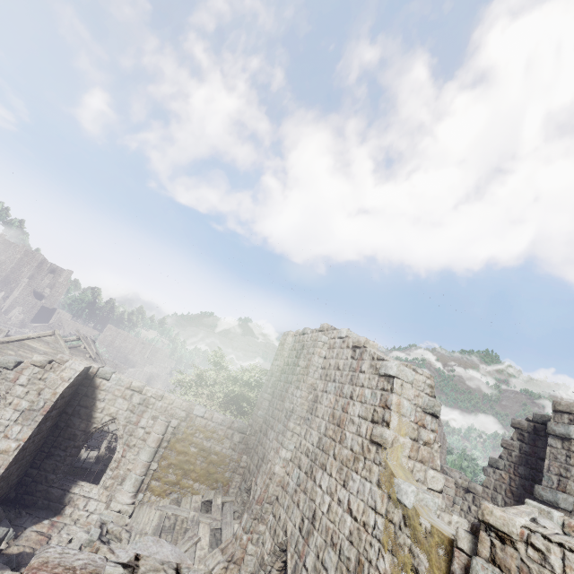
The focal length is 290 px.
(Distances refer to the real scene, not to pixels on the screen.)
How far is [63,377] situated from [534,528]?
50.7ft

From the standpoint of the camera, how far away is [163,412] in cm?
1496

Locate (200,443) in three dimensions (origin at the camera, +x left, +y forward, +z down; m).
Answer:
(4.59, 15.23, 8.30)

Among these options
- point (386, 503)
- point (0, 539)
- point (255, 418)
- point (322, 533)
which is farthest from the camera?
point (255, 418)

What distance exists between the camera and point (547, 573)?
3.76m

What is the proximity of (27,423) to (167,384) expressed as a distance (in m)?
64.4

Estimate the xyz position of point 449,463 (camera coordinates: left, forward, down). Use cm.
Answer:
(-2473, 4359, 2677)

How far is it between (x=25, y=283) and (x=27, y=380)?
85.1m

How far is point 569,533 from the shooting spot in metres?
4.51

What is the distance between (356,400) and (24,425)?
12340 mm

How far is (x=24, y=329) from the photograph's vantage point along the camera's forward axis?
2677 inches

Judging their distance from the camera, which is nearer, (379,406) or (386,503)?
(386,503)

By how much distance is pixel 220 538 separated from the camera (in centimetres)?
1200

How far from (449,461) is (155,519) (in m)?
46.5

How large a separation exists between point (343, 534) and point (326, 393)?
14.9 ft

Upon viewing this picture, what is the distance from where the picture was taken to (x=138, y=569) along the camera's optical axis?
2861 millimetres

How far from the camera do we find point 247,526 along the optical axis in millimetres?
10812

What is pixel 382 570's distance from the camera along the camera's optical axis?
611 cm

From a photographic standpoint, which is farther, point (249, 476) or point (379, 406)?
point (249, 476)

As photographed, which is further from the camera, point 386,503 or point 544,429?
point 544,429

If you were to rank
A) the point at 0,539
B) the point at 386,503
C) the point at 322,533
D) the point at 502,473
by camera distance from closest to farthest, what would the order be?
the point at 386,503 → the point at 322,533 → the point at 0,539 → the point at 502,473

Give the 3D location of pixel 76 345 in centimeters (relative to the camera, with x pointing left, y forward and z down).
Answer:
(2393, 3266, 668)

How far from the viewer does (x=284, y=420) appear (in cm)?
1276
